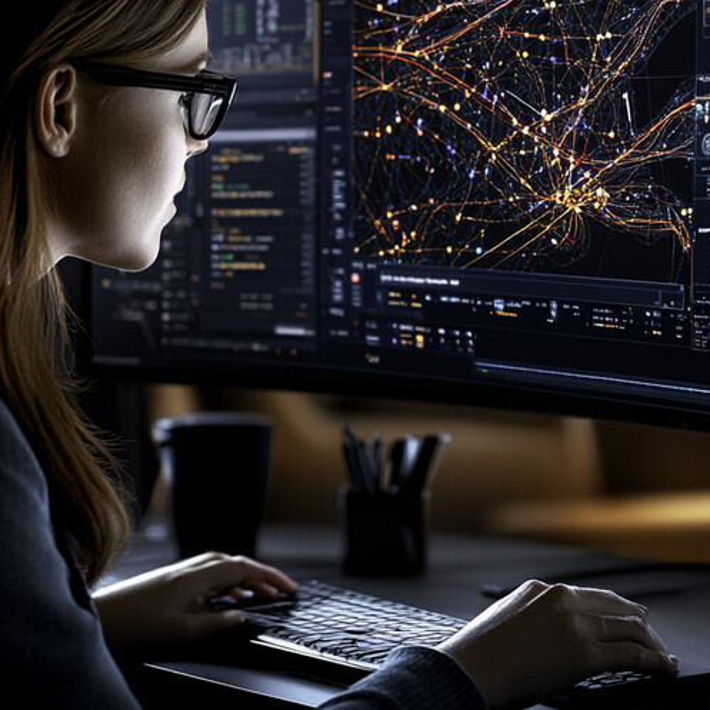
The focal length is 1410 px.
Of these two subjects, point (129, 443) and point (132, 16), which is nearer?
point (132, 16)

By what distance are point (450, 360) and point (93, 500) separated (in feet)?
1.55

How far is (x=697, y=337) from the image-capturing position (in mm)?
1185

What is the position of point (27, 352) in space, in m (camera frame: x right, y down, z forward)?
(-0.21, 0.00, 0.90)

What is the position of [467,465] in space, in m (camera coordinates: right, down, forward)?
(0.14, 0.13, 1.72)

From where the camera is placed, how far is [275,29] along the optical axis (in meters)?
1.44

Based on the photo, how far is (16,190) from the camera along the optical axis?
2.94 ft

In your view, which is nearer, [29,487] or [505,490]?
[29,487]

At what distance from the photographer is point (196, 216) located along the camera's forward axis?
1.50 meters

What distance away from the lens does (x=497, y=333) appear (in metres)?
1.32

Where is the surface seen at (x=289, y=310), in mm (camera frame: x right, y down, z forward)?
(-68, -46, 1456)

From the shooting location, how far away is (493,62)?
129 centimetres

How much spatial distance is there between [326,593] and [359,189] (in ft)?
1.34

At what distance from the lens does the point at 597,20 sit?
122cm

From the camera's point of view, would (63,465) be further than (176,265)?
No

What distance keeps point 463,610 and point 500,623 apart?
11.1 inches

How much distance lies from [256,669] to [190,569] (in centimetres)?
15

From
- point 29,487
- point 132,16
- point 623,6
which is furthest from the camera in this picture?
point 623,6

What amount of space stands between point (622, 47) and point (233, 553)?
0.63 metres

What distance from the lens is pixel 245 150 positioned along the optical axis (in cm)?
146

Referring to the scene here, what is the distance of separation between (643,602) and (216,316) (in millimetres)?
536

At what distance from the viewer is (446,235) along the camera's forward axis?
1.34m

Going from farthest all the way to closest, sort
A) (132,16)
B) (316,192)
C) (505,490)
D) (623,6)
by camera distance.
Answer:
(505,490) > (316,192) > (623,6) > (132,16)
